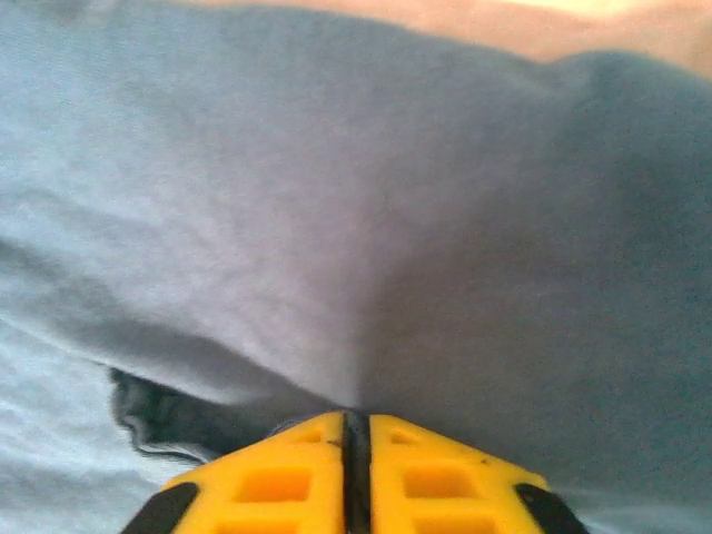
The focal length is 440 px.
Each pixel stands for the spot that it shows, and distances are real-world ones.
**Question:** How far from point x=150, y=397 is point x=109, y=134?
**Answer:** 7 centimetres

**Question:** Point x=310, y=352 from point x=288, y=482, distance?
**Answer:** 4 centimetres

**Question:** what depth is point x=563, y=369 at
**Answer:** 8 centimetres

